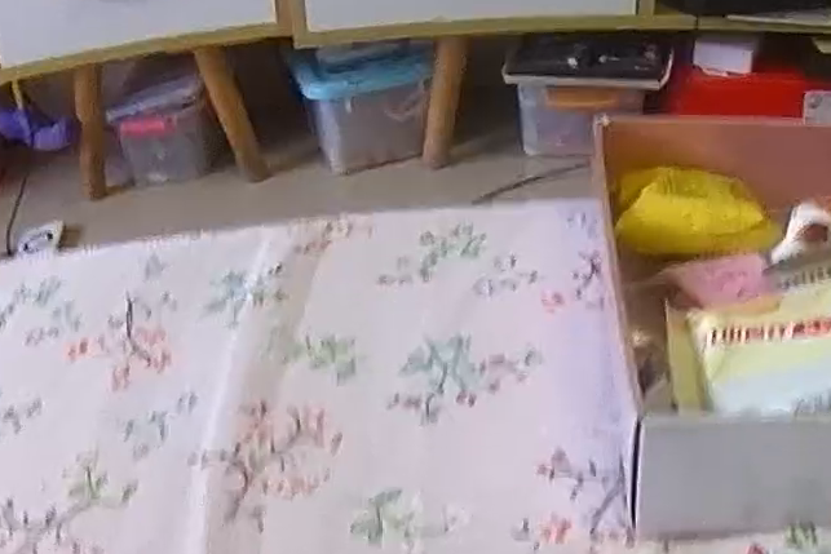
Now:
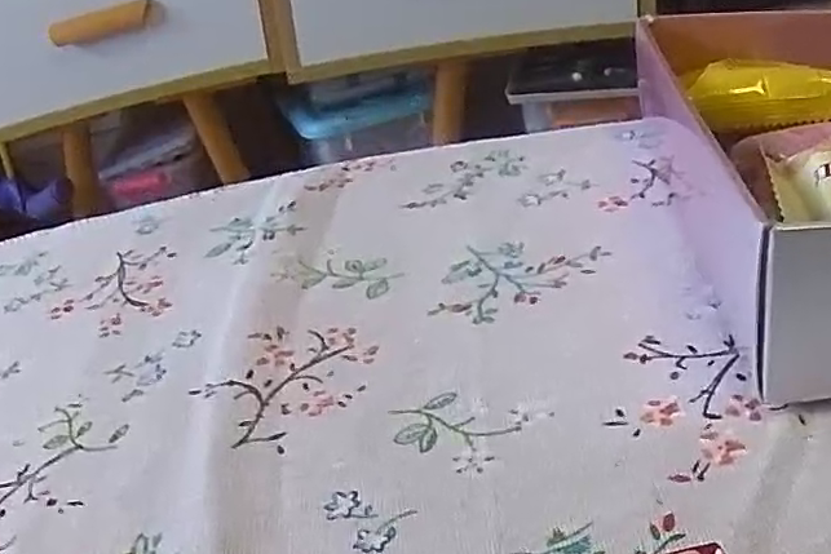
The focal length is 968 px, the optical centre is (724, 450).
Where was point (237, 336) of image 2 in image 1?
[228, 408]
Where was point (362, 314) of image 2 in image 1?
[332, 398]
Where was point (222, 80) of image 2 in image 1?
[232, 38]
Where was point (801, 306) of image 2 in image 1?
[667, 473]
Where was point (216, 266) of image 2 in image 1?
[212, 326]
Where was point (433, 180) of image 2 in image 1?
[403, 252]
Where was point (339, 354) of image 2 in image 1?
[311, 438]
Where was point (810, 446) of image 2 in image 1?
out of view
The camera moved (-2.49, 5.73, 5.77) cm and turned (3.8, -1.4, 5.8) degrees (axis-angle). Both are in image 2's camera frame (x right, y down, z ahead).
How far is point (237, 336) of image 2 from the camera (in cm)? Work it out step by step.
Match in image 1: (228, 408)
Lens distortion: too large to triangulate
Depth by eye: about 25.9 cm
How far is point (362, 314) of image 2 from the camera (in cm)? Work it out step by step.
Match in image 1: (332, 398)
Lens distortion: too large to triangulate
Depth by eye: about 27.1 cm
